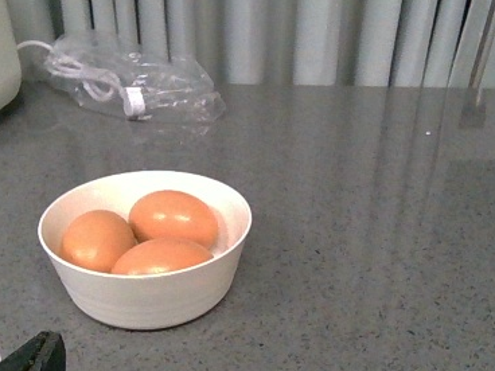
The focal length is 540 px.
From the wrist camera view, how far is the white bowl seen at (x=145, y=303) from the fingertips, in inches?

About 7.0 in straight-line.

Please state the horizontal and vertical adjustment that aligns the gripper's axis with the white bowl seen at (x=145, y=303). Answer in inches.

To center the white bowl seen at (x=145, y=303) on the tool axis, the gripper moves 2.0 in to the left and 3.8 in down.

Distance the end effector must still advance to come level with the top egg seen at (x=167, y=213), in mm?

214 mm ahead.

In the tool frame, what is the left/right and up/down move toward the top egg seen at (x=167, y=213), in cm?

In the gripper's own frame, pointing the fingers straight at the top egg seen at (x=167, y=213) calls for a shift of 4.7 cm to the left and 8.6 cm down.

